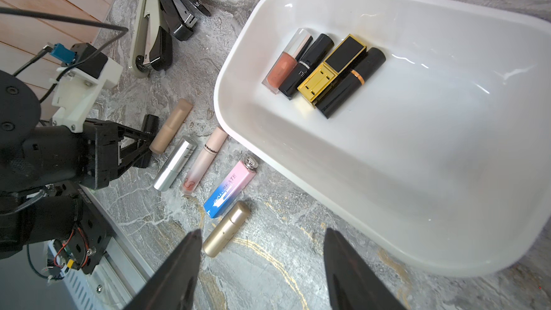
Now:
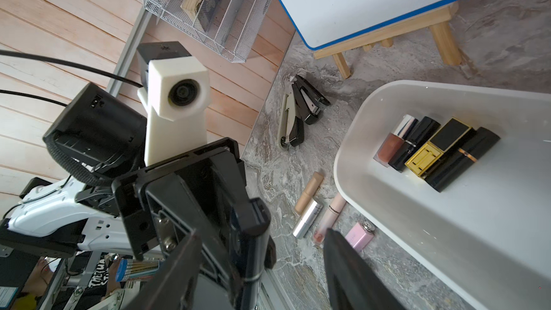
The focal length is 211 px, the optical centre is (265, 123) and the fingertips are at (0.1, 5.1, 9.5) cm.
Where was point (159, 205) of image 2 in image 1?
out of view
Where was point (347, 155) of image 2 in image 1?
[232, 77]
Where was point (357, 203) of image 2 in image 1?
[243, 137]
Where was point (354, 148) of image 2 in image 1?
[240, 70]
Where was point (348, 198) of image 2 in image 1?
[233, 132]
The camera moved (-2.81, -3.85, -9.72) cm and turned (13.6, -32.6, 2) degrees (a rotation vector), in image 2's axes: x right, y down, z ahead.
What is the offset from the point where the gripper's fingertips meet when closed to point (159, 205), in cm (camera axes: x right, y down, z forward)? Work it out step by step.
Same point in image 1: out of view, so can't triangulate
Estimated depth ≈ 14.8 cm
Right of the camera ≈ -7.4 cm
Down from the camera ≈ 5.3 cm
From the fingertips = (right, down, depth) − fingertips = (-7.4, 5.3, 14.8) − (0.1, 5.1, 9.5) = (-7.5, 0.2, 5.3) cm
Between the fingers? no
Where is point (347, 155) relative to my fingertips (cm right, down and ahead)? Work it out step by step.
Same point in image 1: (232, 77)
Lens distortion: small, but non-square pixels can throw off triangulation
Estimated depth ≈ 31.6 cm
Right of the camera ≈ 12.4 cm
Down from the camera ≈ 4.4 cm
From the fingertips = (right, down, depth) − fingertips = (12.4, 4.4, 31.6) − (0.1, 5.1, 9.5) = (12.3, -0.7, 22.1) cm
Between the fingers? no
